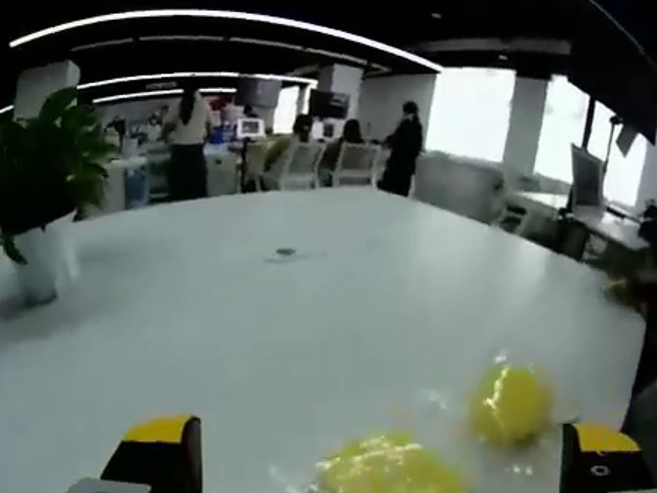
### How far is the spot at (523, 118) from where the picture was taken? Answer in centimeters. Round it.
I'd say 386 cm.

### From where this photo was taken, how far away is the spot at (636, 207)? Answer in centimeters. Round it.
The spot at (636, 207) sits about 245 cm away.

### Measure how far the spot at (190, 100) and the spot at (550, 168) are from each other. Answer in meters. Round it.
About 4.50 m, straight-line.

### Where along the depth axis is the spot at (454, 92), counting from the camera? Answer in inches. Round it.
184 in from the camera.

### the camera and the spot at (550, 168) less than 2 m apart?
no

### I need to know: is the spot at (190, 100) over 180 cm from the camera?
yes

